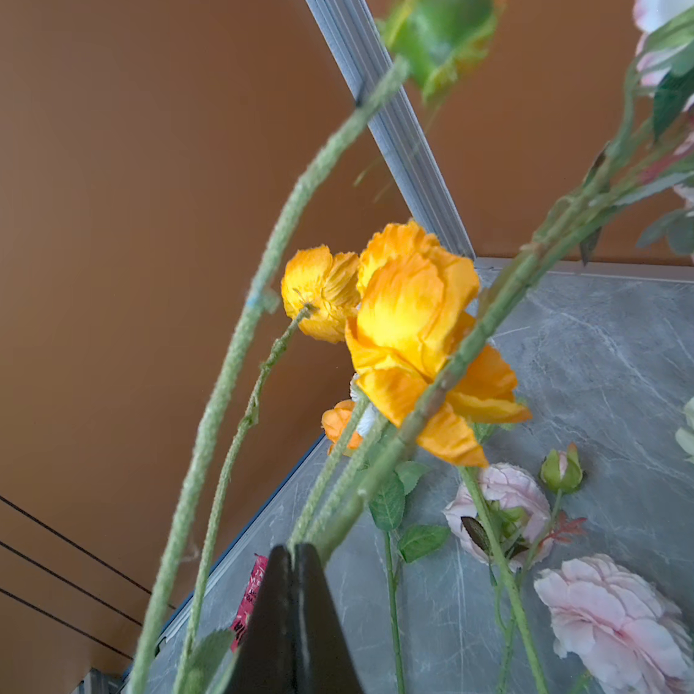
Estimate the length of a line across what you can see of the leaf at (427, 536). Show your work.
Actual span ≈ 4.5 cm
Edge pixels: (399, 550), (447, 527)
Span in the image = sqrt((447 - 399)^2 + (550 - 527)^2) = 53 px
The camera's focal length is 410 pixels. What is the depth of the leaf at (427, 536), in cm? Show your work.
Depth = focal length * actual span / span in the image = 410 * 4.5 / 53 = 34.8 cm
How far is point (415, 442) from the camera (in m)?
0.10
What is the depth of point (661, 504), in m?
0.29
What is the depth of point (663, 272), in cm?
42.2
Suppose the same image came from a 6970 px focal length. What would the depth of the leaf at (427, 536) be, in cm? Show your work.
Depth = focal length * actual span / span in the image = 6970 * 4.5 / 53 = 591.8 cm
